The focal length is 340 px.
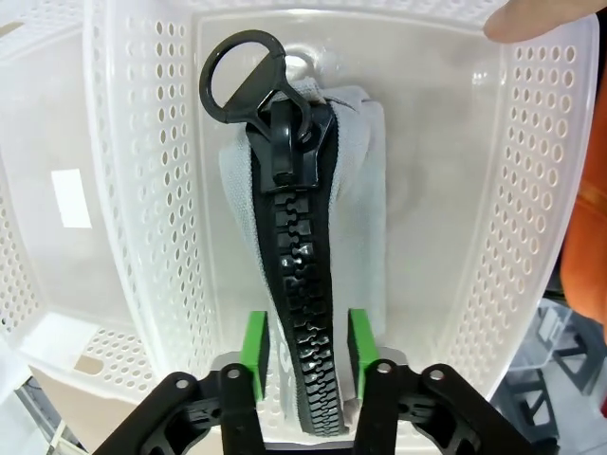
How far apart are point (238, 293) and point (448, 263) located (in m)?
0.151

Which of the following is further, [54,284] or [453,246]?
[54,284]

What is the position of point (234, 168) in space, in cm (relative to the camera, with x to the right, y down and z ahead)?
(-2.8, -2.5, 13.1)

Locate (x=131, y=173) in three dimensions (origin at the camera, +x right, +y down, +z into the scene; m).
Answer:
(-0.083, -0.028, 0.148)

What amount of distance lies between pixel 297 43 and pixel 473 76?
0.103m

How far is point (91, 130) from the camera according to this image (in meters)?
0.132

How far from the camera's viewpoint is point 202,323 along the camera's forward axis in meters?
0.240

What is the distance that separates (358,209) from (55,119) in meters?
0.234

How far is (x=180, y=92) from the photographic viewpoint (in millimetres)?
176

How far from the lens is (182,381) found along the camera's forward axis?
9.5 cm

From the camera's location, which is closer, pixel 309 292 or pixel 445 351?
pixel 309 292

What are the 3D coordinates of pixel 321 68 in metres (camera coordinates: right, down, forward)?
(0.009, -0.091, 0.177)

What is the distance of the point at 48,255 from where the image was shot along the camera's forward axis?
263 millimetres

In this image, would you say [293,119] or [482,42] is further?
[482,42]

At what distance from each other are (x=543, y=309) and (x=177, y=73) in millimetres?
1600

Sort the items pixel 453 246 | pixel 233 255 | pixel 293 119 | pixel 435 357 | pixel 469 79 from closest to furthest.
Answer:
pixel 293 119
pixel 469 79
pixel 453 246
pixel 233 255
pixel 435 357

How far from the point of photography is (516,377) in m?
1.309

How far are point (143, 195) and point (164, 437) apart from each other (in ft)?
0.391

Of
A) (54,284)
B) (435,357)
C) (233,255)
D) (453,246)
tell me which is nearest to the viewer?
(453,246)

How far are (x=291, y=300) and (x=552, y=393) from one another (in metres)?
1.834

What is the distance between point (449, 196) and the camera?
201 millimetres

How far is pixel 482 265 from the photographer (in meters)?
0.206

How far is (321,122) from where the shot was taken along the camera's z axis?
0.121m
